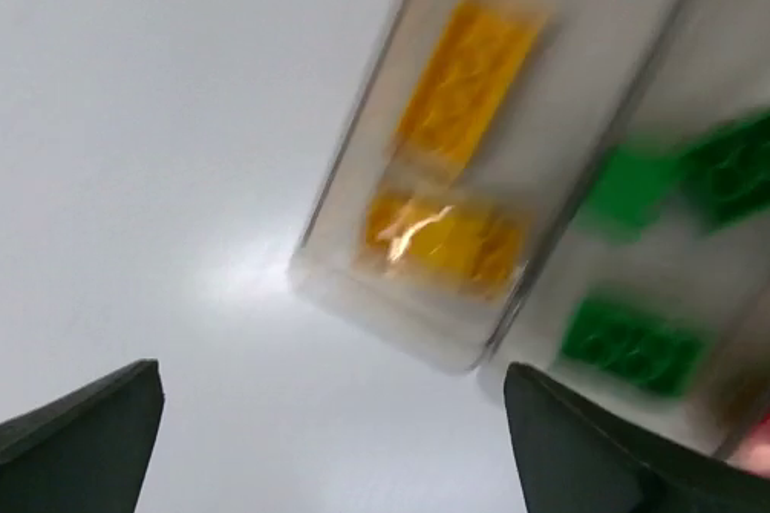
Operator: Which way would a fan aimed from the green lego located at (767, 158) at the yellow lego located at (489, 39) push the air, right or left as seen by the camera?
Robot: Left.
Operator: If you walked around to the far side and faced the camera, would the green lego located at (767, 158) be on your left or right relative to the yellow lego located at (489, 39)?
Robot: Left.
